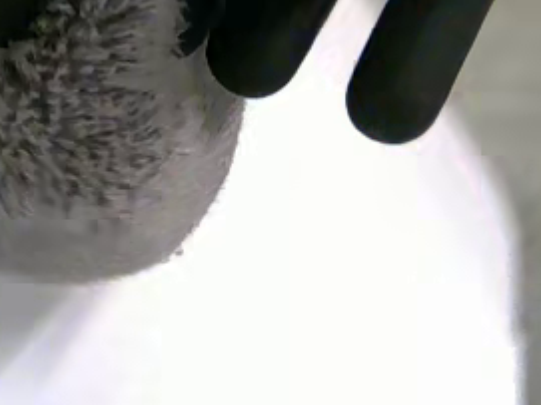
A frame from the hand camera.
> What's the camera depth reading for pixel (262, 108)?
36.7 cm
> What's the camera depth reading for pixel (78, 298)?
22.0 cm
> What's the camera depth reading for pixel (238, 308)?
28.1 cm
